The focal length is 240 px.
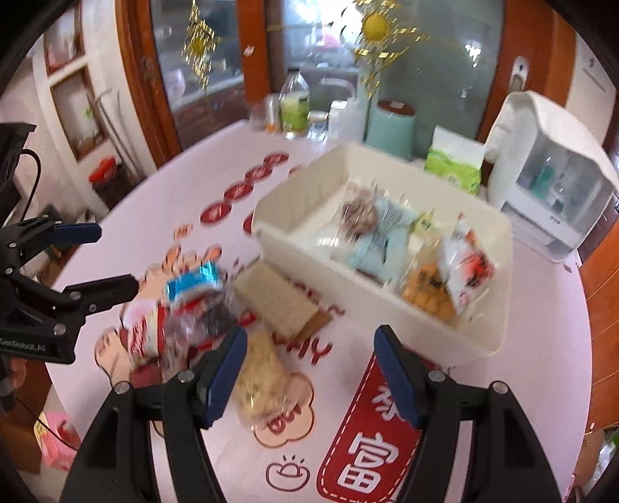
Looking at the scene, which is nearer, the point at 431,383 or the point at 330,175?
the point at 431,383

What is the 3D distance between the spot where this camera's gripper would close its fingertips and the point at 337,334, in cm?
14.3

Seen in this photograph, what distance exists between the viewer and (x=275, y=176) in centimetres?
44.4

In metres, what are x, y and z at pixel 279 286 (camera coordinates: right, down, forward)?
(-0.037, 0.024, 0.285)

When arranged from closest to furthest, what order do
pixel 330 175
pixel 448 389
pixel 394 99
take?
pixel 448 389 → pixel 330 175 → pixel 394 99

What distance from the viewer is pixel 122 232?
1.206 feet

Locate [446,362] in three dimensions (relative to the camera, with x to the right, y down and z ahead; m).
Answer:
(0.152, 0.107, 0.217)

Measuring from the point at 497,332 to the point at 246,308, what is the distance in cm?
28.5

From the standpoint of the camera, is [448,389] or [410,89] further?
[410,89]

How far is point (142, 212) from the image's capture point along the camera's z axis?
399 millimetres

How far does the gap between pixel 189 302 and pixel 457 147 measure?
22.58 inches

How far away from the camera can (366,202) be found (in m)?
0.300

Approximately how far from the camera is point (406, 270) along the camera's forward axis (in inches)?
10.97

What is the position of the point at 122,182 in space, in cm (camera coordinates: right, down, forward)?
(-108.2, -48.1, 97.8)

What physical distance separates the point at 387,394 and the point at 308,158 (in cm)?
47.2

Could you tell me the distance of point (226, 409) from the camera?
209 millimetres

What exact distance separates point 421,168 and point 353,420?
20.51 inches

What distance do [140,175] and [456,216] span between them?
1711mm

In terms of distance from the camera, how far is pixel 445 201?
0.322 meters

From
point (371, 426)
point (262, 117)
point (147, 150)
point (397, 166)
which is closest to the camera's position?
point (371, 426)

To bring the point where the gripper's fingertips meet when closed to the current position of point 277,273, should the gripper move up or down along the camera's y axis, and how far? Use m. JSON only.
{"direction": "up", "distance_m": 0.028}

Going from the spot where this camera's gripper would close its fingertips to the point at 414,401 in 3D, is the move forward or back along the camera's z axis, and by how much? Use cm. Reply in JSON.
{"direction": "back", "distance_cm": 6.5}

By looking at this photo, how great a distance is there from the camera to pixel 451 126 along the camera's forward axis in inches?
16.90

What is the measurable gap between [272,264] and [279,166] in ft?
0.858

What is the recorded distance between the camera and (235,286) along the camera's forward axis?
11.19 inches

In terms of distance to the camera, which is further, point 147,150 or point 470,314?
point 147,150

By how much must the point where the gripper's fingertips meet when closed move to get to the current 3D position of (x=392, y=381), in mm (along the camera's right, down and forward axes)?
(33, 11, -44)
